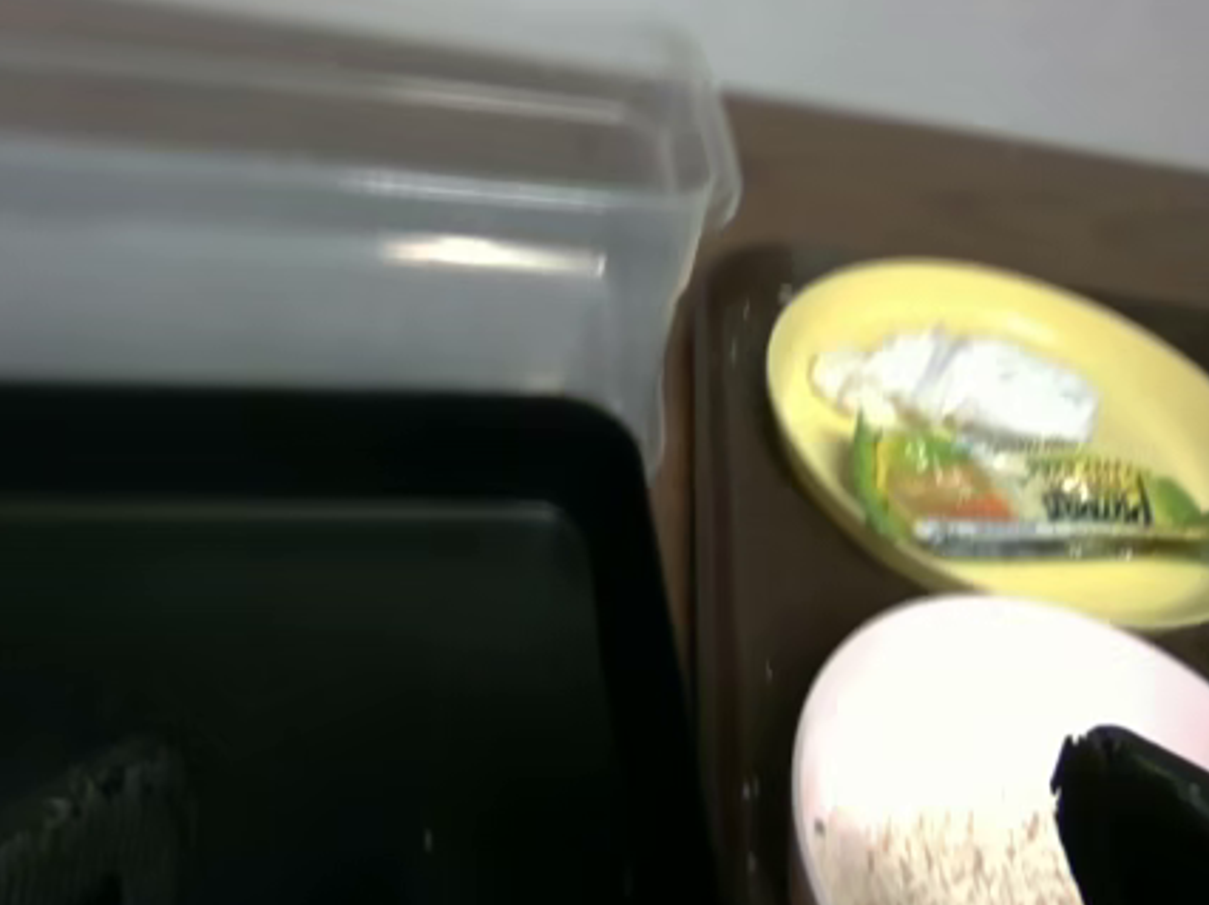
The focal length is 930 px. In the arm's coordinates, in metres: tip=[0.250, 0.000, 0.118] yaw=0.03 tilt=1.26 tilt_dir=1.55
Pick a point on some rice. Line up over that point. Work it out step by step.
Rice: at (946, 880)
Spot straight below the gripper: below the picture
Gap right in the picture ≈ 0.101 m
Gap up in the picture ≈ 0.042 m
Picture right, in the arm's axes = (cos(yaw), sin(yaw)) = (cos(0.03), sin(0.03)) = (1.000, 0.030)
Picture up, in the arm's axes = (-sin(yaw), cos(yaw)) = (-0.030, 1.000)
Move = gap right × picture right + gap up × picture up = 0.101 × (1.000, 0.030) + 0.042 × (-0.030, 1.000) = (0.100, 0.045) m
Goal = tip + move = (0.250, 0.000) + (0.100, 0.045) = (0.350, 0.045) m
Distance to move = √(0.100² + 0.045²) = 0.110 m
Lined up already (within 0.02 m)? 0.110 ≥ 0.02, so no
